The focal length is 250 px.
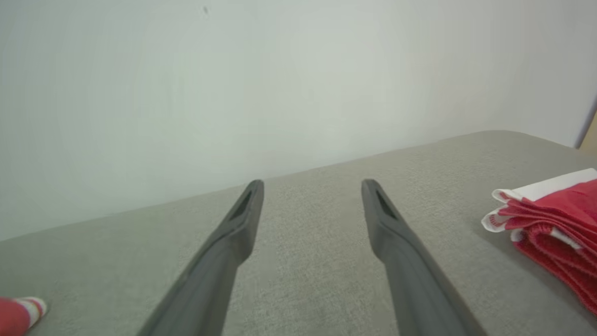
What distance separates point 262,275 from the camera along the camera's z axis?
205 millimetres

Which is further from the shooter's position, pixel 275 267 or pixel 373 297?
pixel 275 267

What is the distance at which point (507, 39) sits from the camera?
24.03 inches

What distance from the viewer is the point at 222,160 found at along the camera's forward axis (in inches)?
19.25

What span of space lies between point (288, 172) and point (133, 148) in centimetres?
29.0

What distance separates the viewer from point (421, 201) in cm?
28.5

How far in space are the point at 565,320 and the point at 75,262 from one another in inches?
15.95

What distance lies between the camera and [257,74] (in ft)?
1.477

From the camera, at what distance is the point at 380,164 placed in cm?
39.7

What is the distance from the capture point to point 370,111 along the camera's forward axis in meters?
0.557

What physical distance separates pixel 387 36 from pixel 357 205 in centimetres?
40.3

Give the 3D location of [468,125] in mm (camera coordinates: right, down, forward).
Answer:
(478, -120, 676)

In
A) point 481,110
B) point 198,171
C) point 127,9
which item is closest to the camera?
point 127,9

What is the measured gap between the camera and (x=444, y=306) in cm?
5.5

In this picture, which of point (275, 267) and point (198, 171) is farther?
point (198, 171)

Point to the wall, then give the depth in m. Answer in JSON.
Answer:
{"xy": [187, 64], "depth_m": 0.410}

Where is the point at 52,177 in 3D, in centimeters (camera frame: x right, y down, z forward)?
(-41.0, 1.5, 40.7)

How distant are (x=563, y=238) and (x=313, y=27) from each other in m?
0.454
